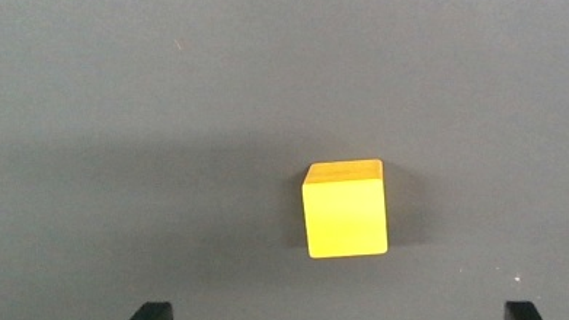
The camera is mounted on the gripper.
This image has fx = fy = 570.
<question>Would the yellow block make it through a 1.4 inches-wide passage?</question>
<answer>Nope</answer>
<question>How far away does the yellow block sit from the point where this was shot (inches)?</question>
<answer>13.8 inches</answer>
